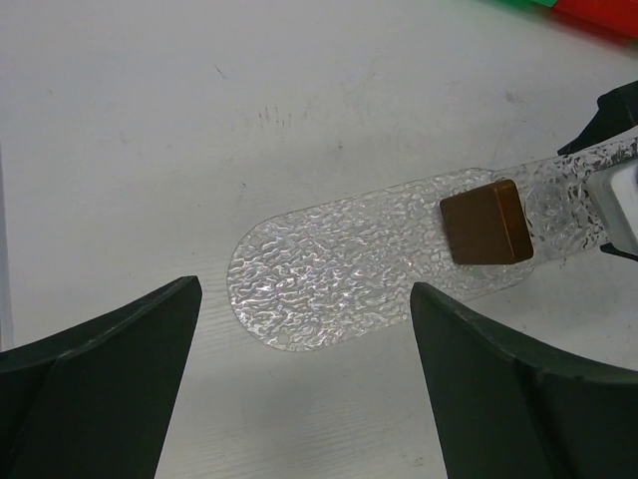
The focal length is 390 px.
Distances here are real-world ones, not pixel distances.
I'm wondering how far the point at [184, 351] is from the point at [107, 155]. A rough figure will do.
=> Approximately 27 centimeters.
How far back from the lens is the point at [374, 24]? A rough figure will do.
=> Roughly 40 centimeters.
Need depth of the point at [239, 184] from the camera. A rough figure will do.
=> It's 34 centimeters away.
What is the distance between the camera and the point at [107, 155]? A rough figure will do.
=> 33 centimeters from the camera.
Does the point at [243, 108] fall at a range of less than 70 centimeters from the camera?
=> yep
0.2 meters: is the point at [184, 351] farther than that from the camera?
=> nope
